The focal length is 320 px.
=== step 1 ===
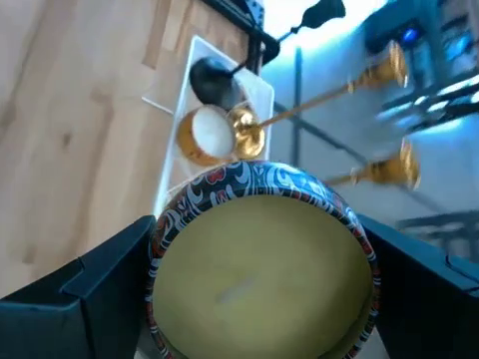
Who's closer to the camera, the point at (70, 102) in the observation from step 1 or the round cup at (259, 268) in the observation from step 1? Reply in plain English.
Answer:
The round cup at (259, 268) in the observation from step 1, I think.
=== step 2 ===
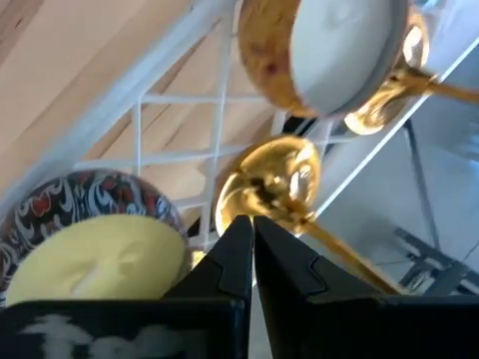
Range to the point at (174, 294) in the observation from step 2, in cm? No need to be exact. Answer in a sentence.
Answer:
It's roughly 6 centimeters from the lens.
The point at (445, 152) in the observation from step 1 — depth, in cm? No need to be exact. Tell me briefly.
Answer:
326 centimeters.
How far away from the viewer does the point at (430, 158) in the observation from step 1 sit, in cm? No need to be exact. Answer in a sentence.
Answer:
The depth is 331 centimeters.
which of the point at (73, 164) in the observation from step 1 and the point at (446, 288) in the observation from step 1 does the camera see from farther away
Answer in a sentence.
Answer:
I'd go with the point at (73, 164) in the observation from step 1.
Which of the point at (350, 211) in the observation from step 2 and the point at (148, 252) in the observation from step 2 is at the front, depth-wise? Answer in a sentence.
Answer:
The closer one is the point at (148, 252) in the observation from step 2.
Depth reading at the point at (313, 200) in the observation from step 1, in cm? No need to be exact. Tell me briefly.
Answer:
About 8 centimeters.
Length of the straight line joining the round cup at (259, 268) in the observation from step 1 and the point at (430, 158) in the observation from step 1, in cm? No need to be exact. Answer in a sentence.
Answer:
That's roughly 375 centimeters.
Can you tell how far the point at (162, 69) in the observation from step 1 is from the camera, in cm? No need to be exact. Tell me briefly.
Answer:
Looks like 53 centimeters.
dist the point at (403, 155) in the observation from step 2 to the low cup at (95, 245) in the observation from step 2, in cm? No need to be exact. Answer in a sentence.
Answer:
I get 251 centimeters.
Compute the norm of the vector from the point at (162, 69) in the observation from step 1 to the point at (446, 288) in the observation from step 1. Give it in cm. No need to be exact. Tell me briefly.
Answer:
54 centimeters or so.
